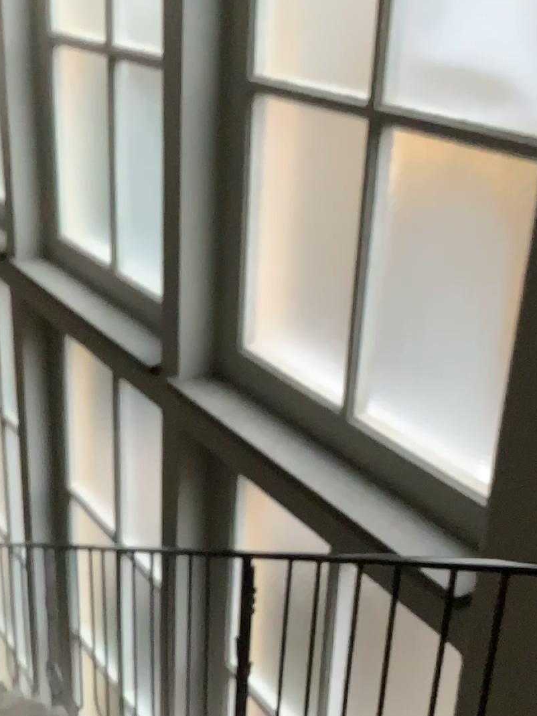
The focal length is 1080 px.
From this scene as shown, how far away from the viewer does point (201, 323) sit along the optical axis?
3.61m

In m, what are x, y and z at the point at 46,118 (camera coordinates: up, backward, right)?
(1.06, -4.83, -0.99)

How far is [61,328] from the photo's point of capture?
461 centimetres

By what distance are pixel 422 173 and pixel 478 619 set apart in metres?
1.09

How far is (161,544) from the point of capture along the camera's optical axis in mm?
3699

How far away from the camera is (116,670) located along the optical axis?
3.98 metres

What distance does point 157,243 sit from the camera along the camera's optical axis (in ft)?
14.2

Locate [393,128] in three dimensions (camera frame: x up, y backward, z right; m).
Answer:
(0.57, -2.78, 0.31)

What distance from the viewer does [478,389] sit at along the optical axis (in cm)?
265

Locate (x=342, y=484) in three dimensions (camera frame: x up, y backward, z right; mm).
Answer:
(-347, -2958, 204)

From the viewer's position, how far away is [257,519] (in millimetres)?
3341

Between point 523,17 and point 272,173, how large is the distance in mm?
1326

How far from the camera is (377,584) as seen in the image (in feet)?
7.61

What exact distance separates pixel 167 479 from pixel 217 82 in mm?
1438

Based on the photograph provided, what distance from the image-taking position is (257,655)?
2866 mm
